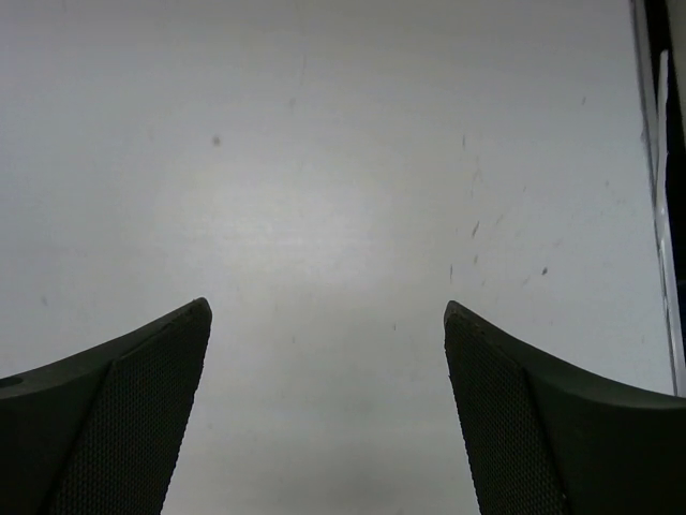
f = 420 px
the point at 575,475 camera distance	2.5 inches.
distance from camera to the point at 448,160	14.6 inches.
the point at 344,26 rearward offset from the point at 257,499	2.6 inches.
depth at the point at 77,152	13.9 inches.
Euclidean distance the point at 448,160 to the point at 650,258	7.8 inches.
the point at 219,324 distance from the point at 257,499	5.4 inches.
